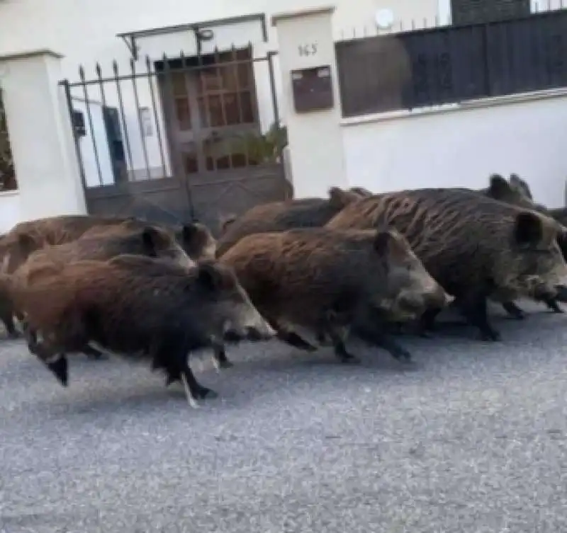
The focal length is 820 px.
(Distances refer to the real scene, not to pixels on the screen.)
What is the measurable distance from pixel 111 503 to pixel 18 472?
73 centimetres

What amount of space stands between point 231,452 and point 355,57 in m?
6.03

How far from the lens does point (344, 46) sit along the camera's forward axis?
8.98 meters

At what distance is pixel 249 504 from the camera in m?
3.40

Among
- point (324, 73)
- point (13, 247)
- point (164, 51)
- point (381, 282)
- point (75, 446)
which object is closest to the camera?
point (75, 446)

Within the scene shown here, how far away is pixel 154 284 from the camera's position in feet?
15.9

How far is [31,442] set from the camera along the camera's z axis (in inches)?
175

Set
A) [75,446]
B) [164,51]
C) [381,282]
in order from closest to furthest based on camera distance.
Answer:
1. [75,446]
2. [381,282]
3. [164,51]

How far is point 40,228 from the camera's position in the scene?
718cm

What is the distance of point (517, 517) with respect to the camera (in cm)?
307

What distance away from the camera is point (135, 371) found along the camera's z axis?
5668 millimetres

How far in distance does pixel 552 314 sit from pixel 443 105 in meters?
3.76

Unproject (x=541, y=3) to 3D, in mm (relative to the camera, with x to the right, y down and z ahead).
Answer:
(3737, -3824, 11945)

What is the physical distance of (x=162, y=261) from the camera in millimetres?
5160

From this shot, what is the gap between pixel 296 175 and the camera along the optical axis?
9.16m

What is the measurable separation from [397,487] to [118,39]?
1150cm

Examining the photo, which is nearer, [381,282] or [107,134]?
[381,282]

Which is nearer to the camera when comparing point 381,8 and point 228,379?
point 228,379

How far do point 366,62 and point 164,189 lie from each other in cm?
271

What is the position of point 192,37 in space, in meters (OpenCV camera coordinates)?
(-1.47, -3.69, 13.26)

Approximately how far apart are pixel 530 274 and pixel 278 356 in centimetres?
179

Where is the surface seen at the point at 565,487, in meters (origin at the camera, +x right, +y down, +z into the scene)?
(1.12, 0.88, 3.27)

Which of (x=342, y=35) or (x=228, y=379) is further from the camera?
(x=342, y=35)
